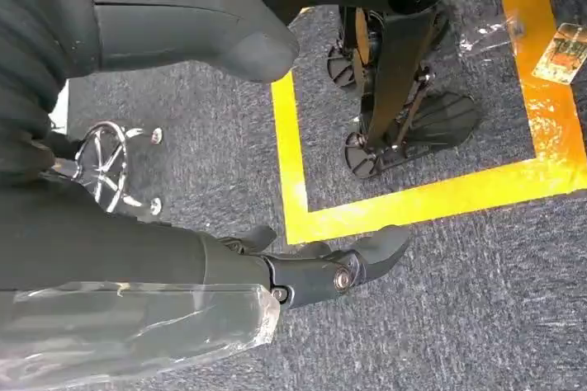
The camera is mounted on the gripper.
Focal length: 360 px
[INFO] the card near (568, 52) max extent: 8.6cm
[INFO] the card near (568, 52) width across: 5.4cm
